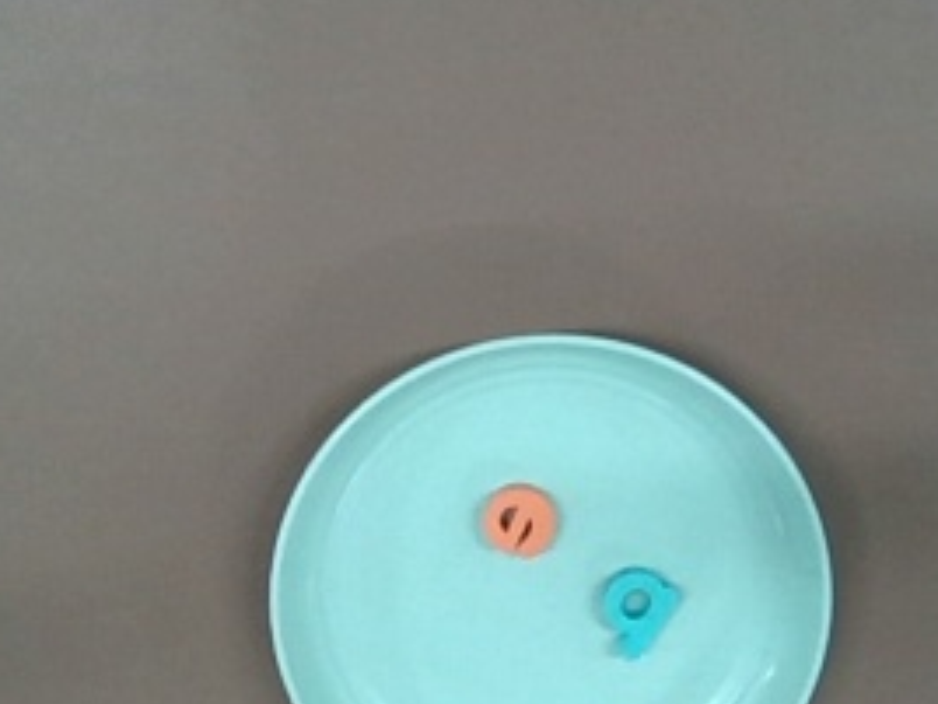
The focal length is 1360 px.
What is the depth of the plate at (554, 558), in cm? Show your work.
Actual size ≈ 19.8 cm
Opposite edges: (271, 598), (831, 598)
Size in the image = 831 - 271 = 560 px
Depth = focal length × actual size / size in the image = 1360 × 19.8 / 560 = 48.1 cm
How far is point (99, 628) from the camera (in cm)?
50.8
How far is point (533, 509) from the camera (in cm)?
49.0
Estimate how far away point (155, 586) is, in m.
0.505
